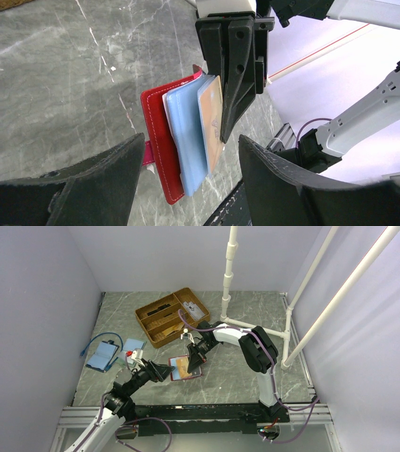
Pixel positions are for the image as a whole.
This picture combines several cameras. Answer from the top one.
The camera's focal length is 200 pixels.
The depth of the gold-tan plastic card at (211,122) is 189 mm.
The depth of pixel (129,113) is 272 mm.
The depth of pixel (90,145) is 219 mm.
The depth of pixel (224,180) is 371 mm.
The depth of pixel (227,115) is 216 mm.
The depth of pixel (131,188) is 121 mm.
